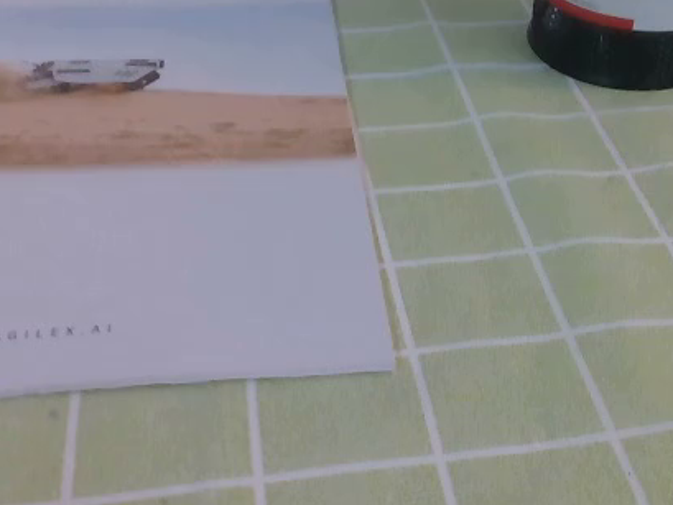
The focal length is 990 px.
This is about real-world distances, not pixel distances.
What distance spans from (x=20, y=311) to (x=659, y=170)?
225mm

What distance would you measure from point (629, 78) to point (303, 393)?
0.206 meters

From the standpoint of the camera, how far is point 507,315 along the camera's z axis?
0.304 meters

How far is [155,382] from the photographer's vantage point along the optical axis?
0.933 ft

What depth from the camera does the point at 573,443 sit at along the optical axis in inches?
10.49

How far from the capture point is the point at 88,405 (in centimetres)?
27.9

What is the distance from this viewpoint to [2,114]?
15.23 inches

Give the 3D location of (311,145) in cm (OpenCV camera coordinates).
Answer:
(-0.9, -4.0, 37.2)

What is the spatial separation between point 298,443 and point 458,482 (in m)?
0.044

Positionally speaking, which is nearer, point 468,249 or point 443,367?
point 443,367

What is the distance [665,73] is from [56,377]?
262mm

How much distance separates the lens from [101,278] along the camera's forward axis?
31.7 cm

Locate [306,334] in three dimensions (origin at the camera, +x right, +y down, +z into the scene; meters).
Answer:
(-0.009, 0.025, 0.298)

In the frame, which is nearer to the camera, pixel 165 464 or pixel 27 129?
pixel 165 464

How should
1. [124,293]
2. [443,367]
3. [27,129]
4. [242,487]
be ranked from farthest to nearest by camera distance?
[27,129]
[124,293]
[443,367]
[242,487]

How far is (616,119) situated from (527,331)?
0.421 ft

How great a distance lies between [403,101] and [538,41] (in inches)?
2.73

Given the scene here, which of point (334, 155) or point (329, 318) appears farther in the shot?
point (334, 155)

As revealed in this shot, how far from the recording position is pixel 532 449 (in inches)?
10.43

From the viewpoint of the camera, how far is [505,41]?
436 millimetres

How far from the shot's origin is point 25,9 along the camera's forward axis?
0.453 metres

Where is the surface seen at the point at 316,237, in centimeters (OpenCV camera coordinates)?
(-0.7, -0.5, 33.2)

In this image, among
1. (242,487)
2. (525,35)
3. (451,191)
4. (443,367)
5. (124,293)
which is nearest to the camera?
(242,487)
